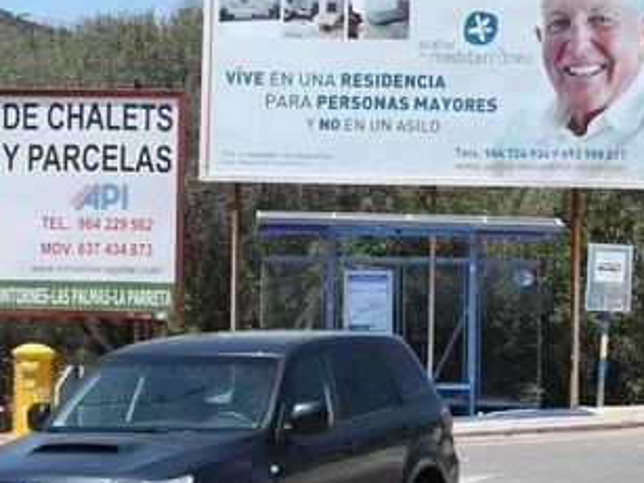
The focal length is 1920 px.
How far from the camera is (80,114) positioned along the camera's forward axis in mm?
31320

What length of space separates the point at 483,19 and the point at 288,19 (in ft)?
11.0

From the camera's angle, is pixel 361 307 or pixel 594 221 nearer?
pixel 361 307

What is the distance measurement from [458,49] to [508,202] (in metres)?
12.6

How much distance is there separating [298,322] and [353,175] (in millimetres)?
3623

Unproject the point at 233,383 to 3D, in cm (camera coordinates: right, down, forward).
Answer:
(-58, 93, 1256)

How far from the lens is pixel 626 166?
33.3 m

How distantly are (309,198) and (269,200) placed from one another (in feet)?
3.35

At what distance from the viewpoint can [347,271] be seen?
32446mm

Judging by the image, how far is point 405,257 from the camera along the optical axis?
1406 inches

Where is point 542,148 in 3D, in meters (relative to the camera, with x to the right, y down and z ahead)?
(3.79, -1.60, 33.12)

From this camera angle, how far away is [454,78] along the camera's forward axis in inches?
1304

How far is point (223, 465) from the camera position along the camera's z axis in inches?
455

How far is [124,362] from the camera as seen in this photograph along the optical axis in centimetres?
1299

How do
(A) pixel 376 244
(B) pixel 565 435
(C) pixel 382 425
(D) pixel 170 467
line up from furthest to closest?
(A) pixel 376 244 > (B) pixel 565 435 > (C) pixel 382 425 > (D) pixel 170 467

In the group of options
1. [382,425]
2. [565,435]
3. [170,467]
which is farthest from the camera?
[565,435]

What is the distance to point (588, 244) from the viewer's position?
36951mm

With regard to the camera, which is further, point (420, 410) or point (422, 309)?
point (422, 309)

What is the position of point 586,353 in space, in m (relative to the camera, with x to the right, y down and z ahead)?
(5.28, 2.24, 38.35)

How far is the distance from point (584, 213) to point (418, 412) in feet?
86.9

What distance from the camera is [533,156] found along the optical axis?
33144 millimetres

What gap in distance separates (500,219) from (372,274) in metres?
2.46
